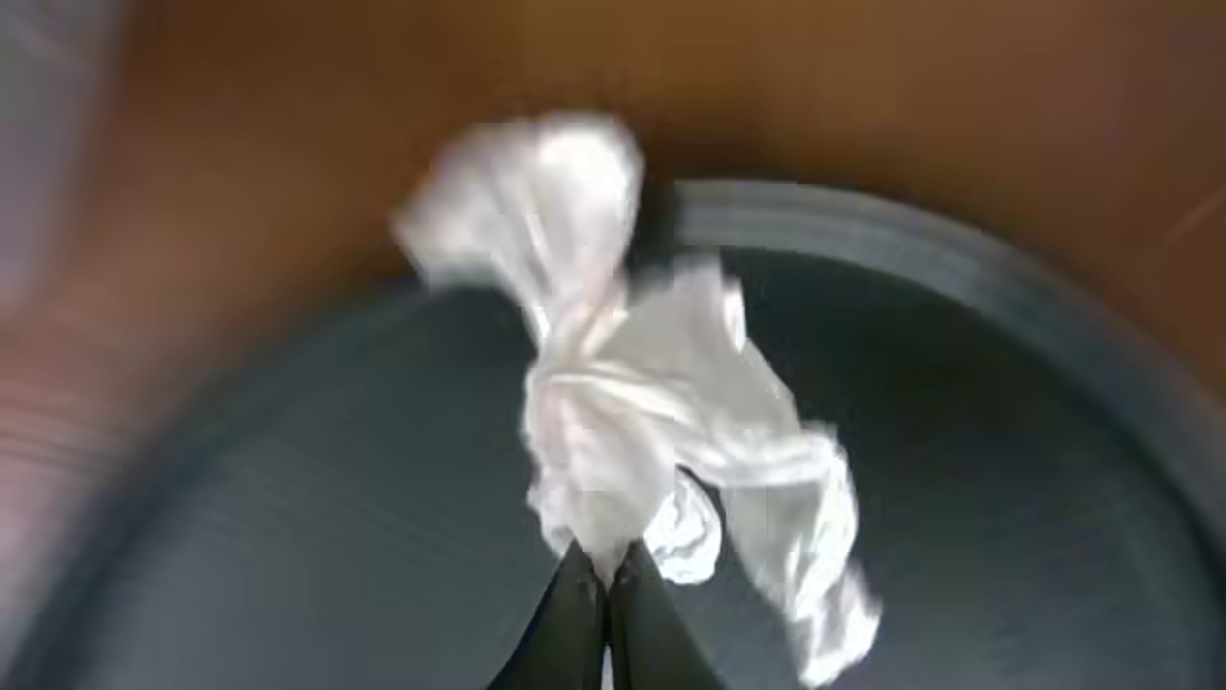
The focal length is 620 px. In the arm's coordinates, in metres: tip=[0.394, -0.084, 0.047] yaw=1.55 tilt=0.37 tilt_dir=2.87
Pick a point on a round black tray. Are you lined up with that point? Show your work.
Round black tray: at (1073, 441)
Where the gripper would land: (589, 467)
Error right in the image ≈ 0.123 m
Error up in the image ≈ 0.005 m
Image right, in the arm's axes = (cos(yaw), sin(yaw)) = (cos(1.55), sin(1.55)) = (0.021, 1.000)
Image up, in the arm's axes = (-sin(yaw), cos(yaw)) = (-1.000, 0.021)
Move = error right * image right + error up * image up = 0.123 * (0.021, 1.000) + 0.005 * (-1.000, 0.021) = (-0.002, 0.123) m
New position = tip + move = (0.394, -0.084) + (-0.002, 0.123) = (0.392, 0.039) m
Distance to move = sqrt((-0.002)^2 + 0.123^2) = 0.123 m
Lined up (within 0.02 m)? 0.123 >= 0.02, so no
